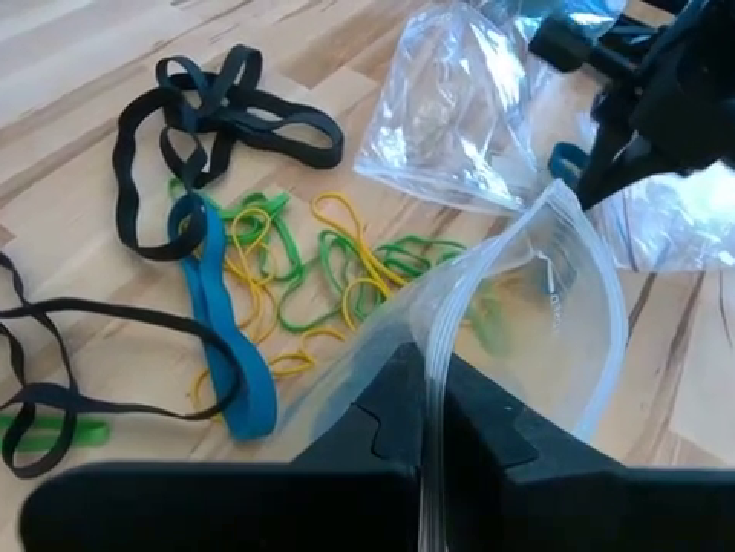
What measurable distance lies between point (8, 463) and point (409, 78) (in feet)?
1.389

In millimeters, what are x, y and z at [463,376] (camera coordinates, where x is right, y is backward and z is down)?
(16, -85, 17)

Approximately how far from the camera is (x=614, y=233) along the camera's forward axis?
39.8cm

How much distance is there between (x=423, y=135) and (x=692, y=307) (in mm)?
249

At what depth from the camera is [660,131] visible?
26.4cm

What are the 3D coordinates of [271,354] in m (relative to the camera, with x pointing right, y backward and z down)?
(-0.056, -0.291, 0.047)

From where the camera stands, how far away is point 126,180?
0.340 metres

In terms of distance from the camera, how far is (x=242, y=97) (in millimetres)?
404

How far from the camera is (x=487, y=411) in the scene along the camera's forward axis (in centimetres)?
7.1

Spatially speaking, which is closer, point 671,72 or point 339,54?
point 671,72

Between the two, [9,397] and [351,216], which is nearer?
[9,397]

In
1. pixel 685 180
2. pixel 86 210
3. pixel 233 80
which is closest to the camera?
pixel 86 210

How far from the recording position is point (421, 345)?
99 mm

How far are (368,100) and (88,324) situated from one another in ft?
0.972

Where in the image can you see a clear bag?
(539,331)

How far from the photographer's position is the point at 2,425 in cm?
24.2

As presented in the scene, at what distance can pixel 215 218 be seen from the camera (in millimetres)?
320

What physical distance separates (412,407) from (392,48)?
1.625ft
